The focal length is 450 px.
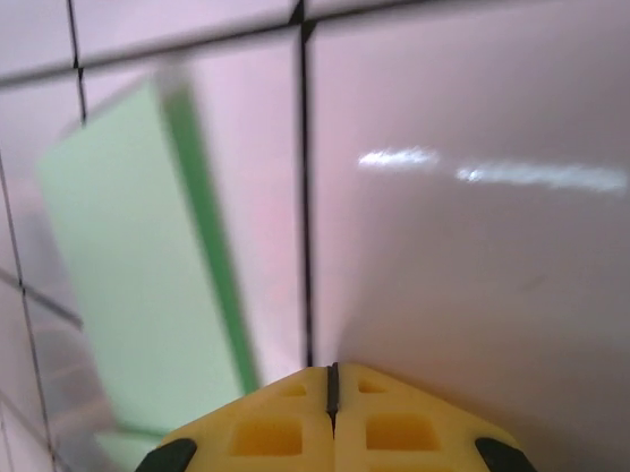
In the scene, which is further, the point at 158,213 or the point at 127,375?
the point at 127,375

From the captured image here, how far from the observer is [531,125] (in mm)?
62

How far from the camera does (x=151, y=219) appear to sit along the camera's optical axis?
0.133 metres

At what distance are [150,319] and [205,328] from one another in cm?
3.1

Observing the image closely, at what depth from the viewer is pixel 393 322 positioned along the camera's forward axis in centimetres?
8.5

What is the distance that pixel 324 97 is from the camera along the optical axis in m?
0.085

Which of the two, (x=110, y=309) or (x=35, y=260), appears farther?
(x=35, y=260)

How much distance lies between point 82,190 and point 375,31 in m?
0.128

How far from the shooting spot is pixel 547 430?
6.9 centimetres

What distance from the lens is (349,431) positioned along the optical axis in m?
0.066

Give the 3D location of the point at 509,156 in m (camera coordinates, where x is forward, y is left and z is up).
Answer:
(0.065, -0.029, 0.012)

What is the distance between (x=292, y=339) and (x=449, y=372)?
38 mm

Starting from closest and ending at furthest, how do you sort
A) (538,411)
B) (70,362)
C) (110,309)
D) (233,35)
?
(538,411)
(233,35)
(110,309)
(70,362)

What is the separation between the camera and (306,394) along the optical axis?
0.079 metres

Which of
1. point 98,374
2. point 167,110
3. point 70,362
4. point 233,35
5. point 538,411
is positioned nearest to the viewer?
point 538,411

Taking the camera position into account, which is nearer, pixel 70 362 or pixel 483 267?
pixel 483 267

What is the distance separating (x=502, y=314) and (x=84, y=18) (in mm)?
146

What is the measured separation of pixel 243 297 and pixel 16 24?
0.152 m

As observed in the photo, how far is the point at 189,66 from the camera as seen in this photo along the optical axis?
109 mm

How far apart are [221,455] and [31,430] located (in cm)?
29.1

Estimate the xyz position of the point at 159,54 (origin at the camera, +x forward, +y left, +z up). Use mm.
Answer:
(117, 41, 48)

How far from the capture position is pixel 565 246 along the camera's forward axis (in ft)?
0.205

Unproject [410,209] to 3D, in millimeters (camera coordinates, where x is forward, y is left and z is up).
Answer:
(78, -17, 5)
